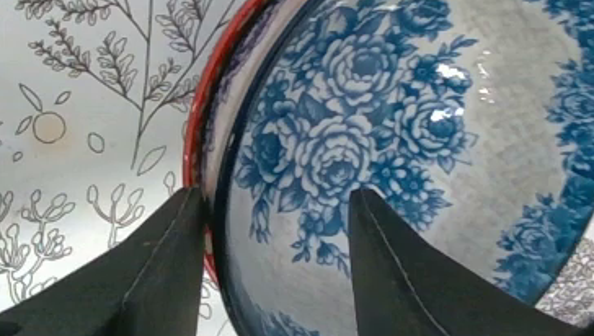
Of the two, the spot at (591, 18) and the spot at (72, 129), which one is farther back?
The spot at (72, 129)
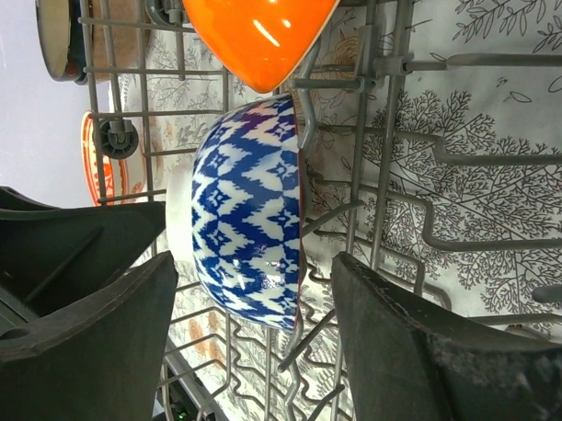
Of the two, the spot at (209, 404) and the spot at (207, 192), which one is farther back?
The spot at (209, 404)
